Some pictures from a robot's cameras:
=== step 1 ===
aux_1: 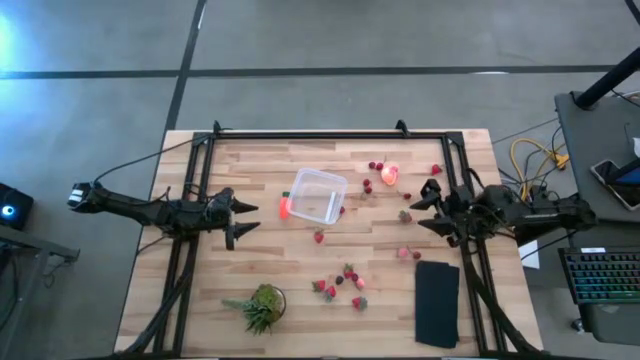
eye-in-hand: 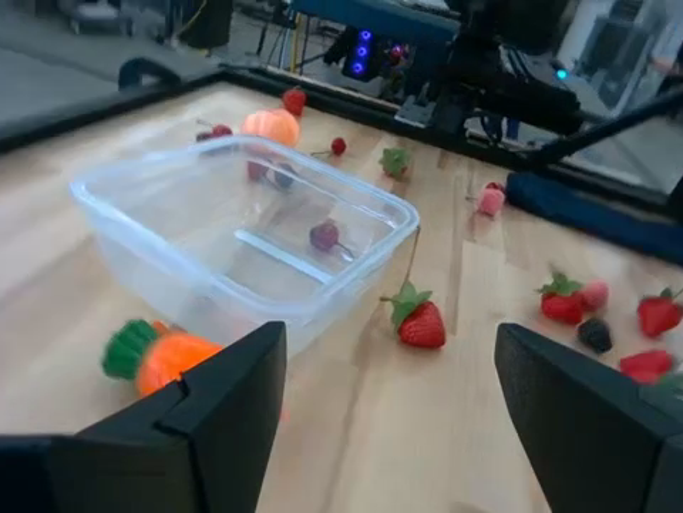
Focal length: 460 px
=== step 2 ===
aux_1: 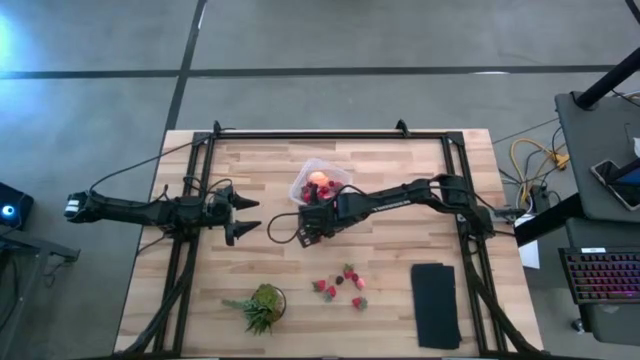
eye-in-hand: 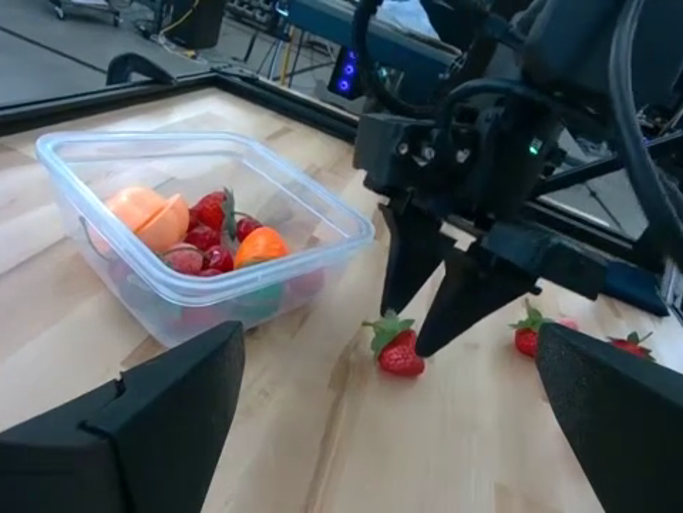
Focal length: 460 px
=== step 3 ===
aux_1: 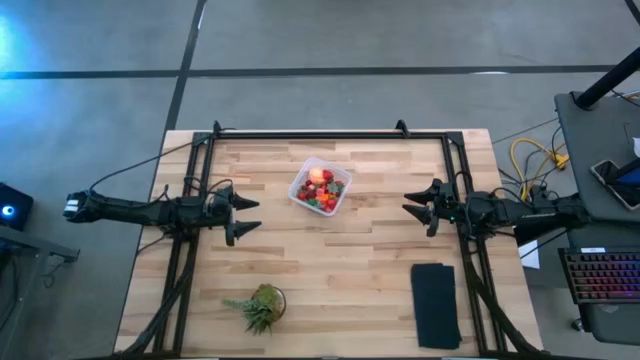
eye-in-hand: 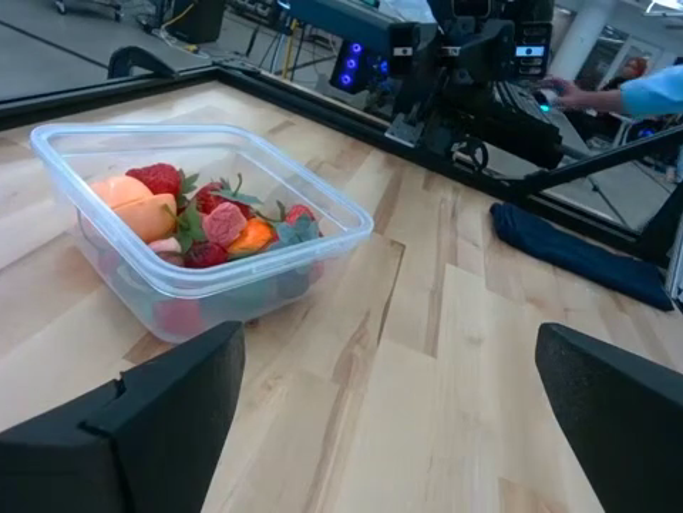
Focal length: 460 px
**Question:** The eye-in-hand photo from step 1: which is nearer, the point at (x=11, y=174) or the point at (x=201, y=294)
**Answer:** the point at (x=201, y=294)

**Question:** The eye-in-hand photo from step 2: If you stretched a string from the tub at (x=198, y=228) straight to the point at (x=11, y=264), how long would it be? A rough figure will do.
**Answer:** about 118 mm

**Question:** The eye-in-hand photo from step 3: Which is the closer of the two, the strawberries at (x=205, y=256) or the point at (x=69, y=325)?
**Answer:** the point at (x=69, y=325)

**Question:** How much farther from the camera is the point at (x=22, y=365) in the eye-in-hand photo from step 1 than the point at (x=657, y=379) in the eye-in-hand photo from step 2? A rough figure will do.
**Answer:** 191 mm

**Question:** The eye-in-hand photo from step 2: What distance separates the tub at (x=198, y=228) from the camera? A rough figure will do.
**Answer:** about 346 mm

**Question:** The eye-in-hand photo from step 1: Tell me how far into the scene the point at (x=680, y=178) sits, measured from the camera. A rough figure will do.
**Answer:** about 714 mm

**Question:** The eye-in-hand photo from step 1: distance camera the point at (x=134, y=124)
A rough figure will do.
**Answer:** about 596 mm

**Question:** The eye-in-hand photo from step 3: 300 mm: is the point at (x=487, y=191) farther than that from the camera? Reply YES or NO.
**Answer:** YES

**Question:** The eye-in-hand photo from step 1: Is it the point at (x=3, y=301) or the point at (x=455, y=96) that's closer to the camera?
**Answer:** the point at (x=3, y=301)

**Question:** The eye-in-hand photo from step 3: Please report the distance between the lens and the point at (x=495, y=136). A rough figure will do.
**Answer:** about 703 mm

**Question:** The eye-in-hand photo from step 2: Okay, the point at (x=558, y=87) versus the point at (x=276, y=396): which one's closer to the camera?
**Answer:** the point at (x=558, y=87)

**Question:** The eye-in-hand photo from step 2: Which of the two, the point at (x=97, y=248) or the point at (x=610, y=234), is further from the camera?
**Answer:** the point at (x=610, y=234)

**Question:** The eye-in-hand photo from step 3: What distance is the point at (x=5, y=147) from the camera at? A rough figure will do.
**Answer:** about 390 mm

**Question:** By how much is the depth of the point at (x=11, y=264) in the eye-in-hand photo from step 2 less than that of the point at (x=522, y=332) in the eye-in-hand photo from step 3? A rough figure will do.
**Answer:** 118 mm

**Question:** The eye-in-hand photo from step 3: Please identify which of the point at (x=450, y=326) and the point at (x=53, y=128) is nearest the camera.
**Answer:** the point at (x=53, y=128)

